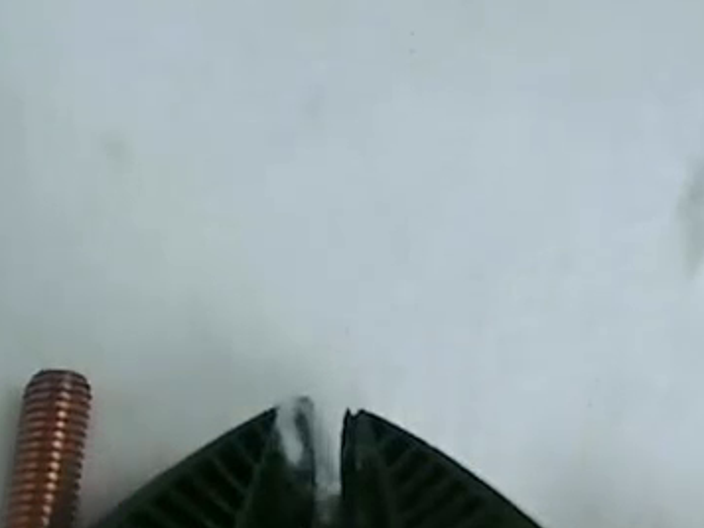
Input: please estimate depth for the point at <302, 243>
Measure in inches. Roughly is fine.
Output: About 6 in.
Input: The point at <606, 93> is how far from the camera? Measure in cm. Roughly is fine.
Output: The depth is 19 cm.
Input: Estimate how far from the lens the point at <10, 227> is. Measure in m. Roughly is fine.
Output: Approximately 0.15 m.
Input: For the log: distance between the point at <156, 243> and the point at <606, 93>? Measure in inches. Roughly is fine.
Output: It comes to 4 in.
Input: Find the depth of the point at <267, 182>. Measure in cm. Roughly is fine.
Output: Somewhere near 16 cm.
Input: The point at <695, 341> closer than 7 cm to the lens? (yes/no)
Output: no
